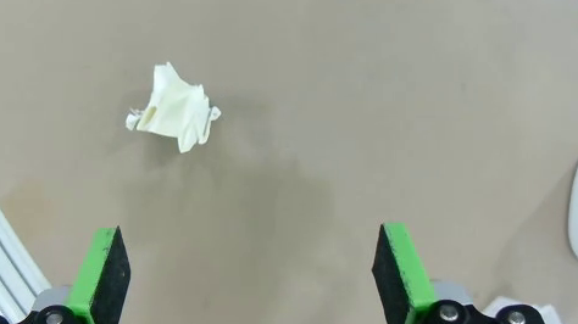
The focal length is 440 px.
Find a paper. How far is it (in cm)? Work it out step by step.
Location: (178, 112)
Edge pixels: (150, 97), (209, 129)
Span in pixels = √((209 − 150)² + (129 − 97)²) = 67 px
Real span ≈ 5.2 cm
Depth = focal length × real span ÷ span in pixels = 440 × 5.2 ÷ 67 = 34.1 cm
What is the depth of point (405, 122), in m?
0.36
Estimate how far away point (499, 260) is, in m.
0.36
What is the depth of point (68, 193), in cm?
33.1
